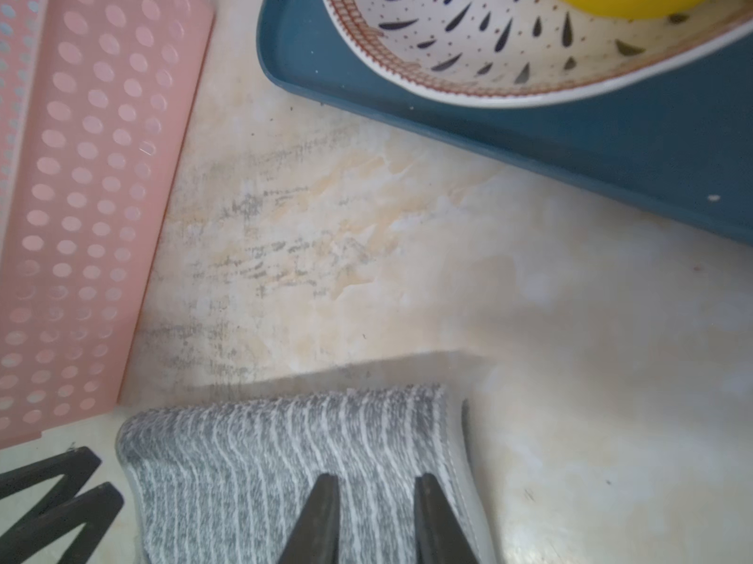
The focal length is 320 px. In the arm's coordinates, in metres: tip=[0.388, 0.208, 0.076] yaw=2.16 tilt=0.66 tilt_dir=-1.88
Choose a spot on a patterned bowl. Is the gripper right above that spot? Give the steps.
Patterned bowl: pixel (481, 53)
Spot straight below the gripper: (439, 421)
Offset right in the image ~ 0.020 m
Offset up in the image ~ 0.145 m
Image right, in the arm's axes = (cos(yaw), sin(yaw)) = (cos(2.16), sin(2.16)) = (-0.556, 0.831)
Image up, in the arm's axes = (-sin(yaw), cos(yaw)) = (-0.831, -0.556)
Move = offset right * image right + offset up * image up = 0.020 * (-0.556, 0.831) + 0.145 * (-0.831, -0.556) = (-0.132, -0.064) m
Goal = tip + move = (0.388, 0.208) + (-0.132, -0.064) = (0.256, 0.144) m
Distance to move = sqrt((-0.132)**2 + (-0.064)**2) = 0.147 m
Lined up (within 0.02 m)? 0.147 >= 0.02, so no
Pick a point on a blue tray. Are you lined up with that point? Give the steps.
Blue tray: pixel (700, 132)
Spot straight below the gripper: (439, 421)
Offset right in the image ~ 0.092 m
Offset up in the image ~ 0.105 m
Image right, in the arm's axes = (cos(yaw), sin(yaw)) = (cos(2.16), sin(2.16)) = (-0.556, 0.831)
Image up, in the arm's axes = (-sin(yaw), cos(yaw)) = (-0.831, -0.556)
Move = offset right * image right + offset up * image up = 0.092 * (-0.556, 0.831) + 0.105 * (-0.831, -0.556) = (-0.138, 0.018) m
Goal = tip + move = (0.388, 0.208) + (-0.138, 0.018) = (0.250, 0.226) m
Distance to move = sqrt((-0.138)**2 + 0.018**2) = 0.139 m
Lined up (within 0.02 m)? 0.139 >= 0.02, so no
